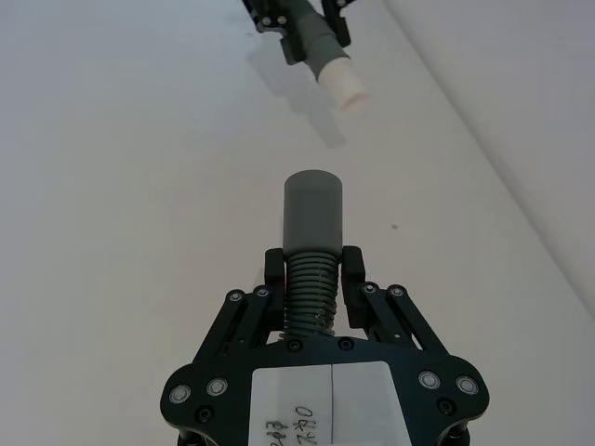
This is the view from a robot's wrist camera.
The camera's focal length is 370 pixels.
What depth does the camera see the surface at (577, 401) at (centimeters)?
25.5 cm
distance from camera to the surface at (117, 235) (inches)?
9.8 in
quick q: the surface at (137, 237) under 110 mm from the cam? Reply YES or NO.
NO
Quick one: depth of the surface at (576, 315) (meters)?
0.289 m
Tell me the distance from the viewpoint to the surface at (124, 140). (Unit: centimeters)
28.4 cm
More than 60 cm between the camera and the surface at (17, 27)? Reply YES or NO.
NO
